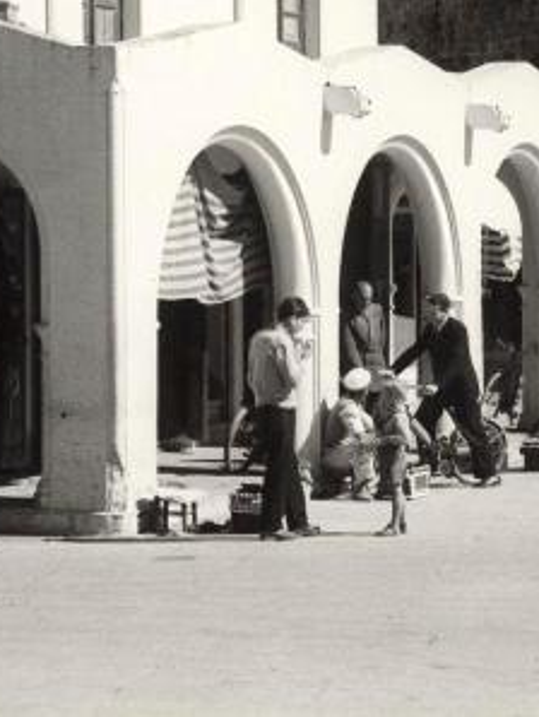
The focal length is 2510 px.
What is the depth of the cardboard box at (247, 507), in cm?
1676.6
